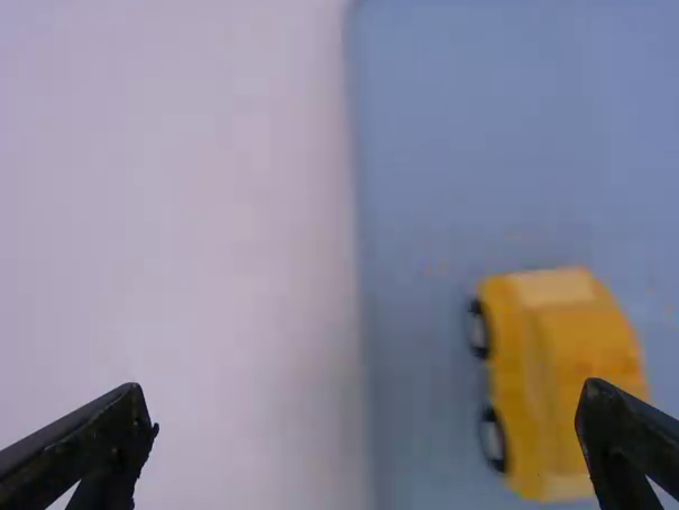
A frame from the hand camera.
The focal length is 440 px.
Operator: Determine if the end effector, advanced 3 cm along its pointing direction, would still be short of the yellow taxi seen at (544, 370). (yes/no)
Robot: Yes.
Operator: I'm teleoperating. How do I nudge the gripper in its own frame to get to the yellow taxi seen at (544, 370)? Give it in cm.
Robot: 6.9 cm to the right, then 4.2 cm down, then 5.9 cm forward.
